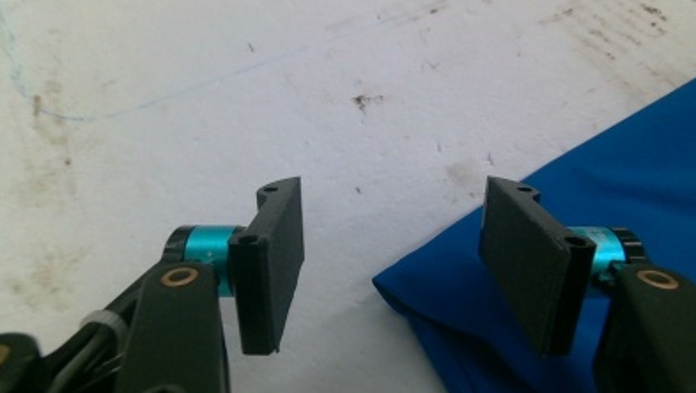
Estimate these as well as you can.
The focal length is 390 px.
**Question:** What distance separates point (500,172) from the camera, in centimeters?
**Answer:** 14.9 cm.

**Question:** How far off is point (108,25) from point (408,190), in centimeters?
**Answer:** 15.8 cm.

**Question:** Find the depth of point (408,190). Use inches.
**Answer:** 5.6 in.

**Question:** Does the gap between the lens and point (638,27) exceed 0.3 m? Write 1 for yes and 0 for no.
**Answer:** 0

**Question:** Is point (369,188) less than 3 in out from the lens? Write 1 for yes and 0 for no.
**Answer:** 0

